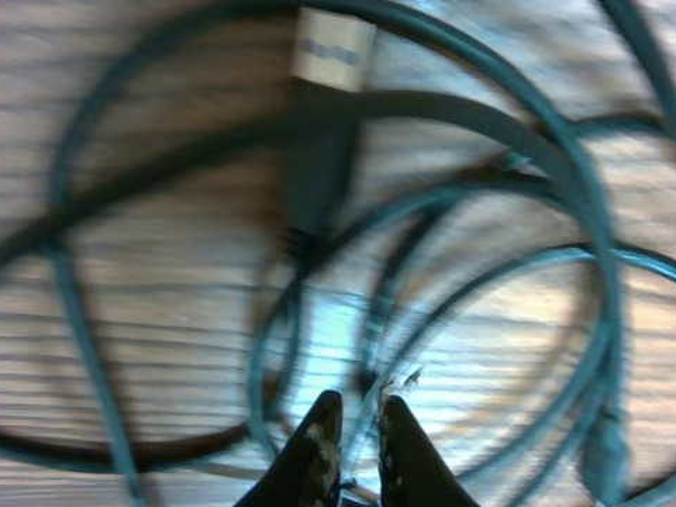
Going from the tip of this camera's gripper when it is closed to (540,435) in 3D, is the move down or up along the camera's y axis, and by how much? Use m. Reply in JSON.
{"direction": "down", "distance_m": 0.021}

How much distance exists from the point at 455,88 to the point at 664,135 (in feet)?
0.162

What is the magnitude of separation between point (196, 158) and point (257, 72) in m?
0.022

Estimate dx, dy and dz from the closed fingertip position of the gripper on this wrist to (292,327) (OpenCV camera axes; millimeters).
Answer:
(-17, -15, 22)

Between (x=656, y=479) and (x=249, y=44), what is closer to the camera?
(x=249, y=44)

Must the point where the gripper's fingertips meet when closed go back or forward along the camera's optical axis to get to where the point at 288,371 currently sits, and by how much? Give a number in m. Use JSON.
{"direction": "forward", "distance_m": 0.027}

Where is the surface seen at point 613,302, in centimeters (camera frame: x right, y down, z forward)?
(7.1, 1.3, 11.3)

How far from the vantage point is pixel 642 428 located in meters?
0.134

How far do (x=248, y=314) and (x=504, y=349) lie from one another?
0.068 metres

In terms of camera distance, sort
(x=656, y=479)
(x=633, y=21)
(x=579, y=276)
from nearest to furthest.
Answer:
1. (x=633, y=21)
2. (x=579, y=276)
3. (x=656, y=479)

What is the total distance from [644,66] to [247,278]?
9.9 centimetres

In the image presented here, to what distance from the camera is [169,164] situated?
0.100 metres

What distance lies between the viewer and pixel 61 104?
0.095m

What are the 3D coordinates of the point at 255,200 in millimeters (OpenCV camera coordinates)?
(-18, -12, 103)

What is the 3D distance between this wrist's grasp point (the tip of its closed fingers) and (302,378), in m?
0.032

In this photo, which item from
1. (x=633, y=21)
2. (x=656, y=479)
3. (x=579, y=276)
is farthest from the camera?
(x=656, y=479)

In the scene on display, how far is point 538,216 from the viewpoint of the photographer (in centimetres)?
10.5

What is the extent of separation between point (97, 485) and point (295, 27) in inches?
5.46

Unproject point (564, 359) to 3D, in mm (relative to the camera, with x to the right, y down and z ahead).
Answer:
(63, 29, 122)

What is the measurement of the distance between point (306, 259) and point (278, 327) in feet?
0.066

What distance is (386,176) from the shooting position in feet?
0.332

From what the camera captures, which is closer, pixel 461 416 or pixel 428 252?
pixel 428 252

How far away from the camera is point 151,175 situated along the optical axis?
101 millimetres

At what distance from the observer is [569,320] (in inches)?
4.61

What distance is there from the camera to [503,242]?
4.25 inches

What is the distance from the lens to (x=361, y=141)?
0.320 feet
